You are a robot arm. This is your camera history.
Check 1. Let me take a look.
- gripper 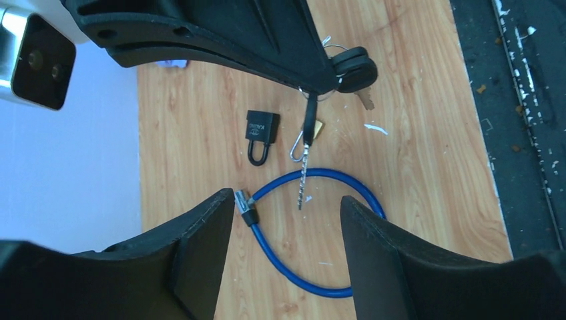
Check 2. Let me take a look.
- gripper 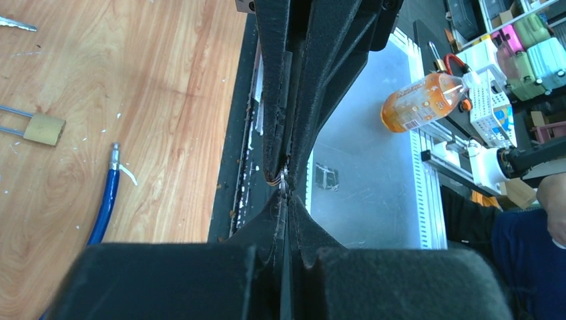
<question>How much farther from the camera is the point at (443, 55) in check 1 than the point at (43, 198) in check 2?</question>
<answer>0.049m.</answer>
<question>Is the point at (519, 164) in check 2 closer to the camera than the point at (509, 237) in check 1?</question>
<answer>No.</answer>
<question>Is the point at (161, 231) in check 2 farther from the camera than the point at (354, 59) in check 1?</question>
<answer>Yes.</answer>
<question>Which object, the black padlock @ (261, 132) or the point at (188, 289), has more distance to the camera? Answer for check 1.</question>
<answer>The black padlock @ (261, 132).</answer>
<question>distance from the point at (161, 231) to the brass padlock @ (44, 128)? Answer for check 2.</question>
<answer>Around 0.160m.</answer>
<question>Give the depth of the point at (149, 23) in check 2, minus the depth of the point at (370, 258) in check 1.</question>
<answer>0.309m.</answer>
